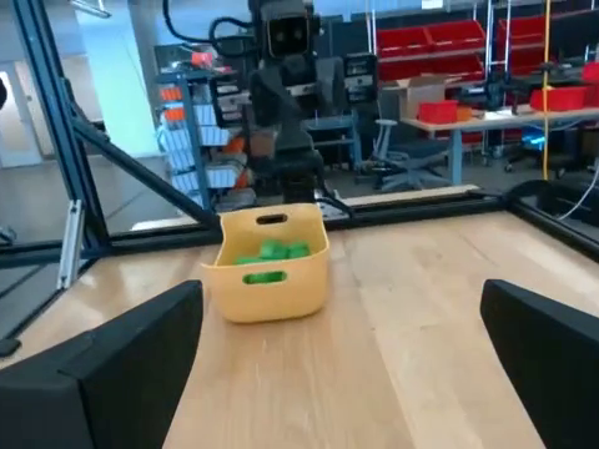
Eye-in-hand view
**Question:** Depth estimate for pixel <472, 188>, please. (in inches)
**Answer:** roughly 32.0 in

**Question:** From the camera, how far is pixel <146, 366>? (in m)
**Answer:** roughly 0.076 m

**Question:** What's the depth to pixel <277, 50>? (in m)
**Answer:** roughly 0.432 m

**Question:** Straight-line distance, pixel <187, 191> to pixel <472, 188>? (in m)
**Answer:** roughly 2.275 m

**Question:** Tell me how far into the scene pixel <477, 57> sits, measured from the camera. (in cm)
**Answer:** roughly 396.3 cm

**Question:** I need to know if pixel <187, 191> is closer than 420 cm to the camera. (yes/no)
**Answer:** yes

